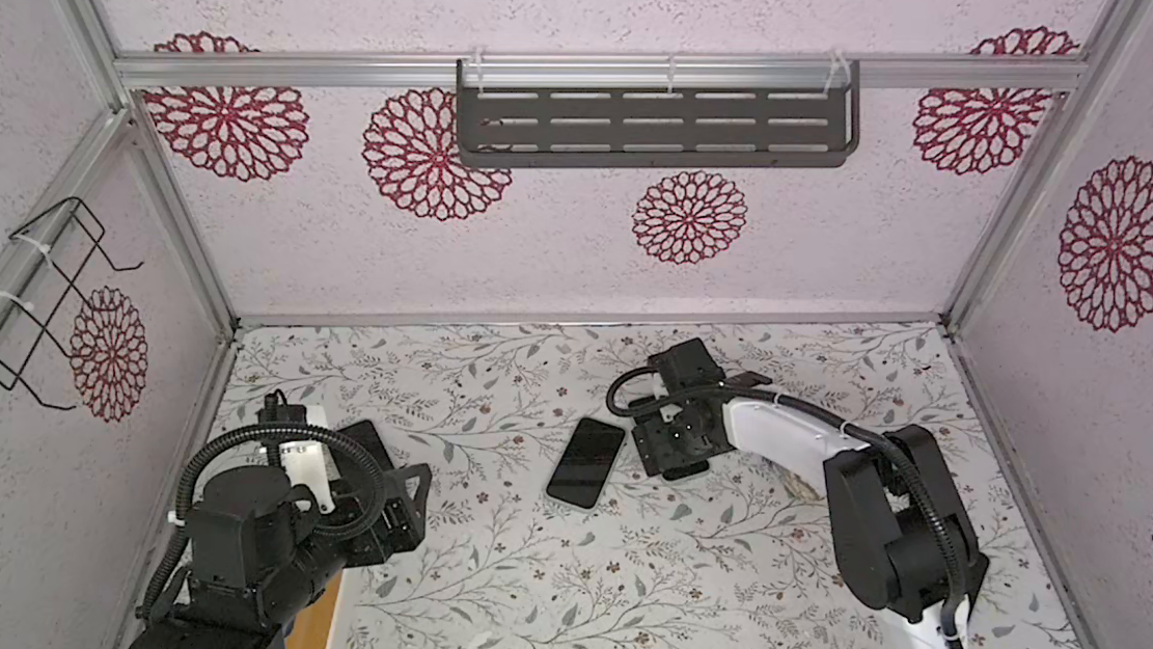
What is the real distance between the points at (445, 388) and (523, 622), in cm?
38.4
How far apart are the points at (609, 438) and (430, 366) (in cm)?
30.3
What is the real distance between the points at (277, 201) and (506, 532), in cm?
57.2
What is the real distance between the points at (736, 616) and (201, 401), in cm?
85.0
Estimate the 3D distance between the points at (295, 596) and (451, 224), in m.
0.70
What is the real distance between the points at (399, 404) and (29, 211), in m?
0.50
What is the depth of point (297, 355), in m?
1.19
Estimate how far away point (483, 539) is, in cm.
99.0
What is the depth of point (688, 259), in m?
1.21
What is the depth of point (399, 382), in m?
1.16
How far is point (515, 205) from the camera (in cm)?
111.8
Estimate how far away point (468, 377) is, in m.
1.17
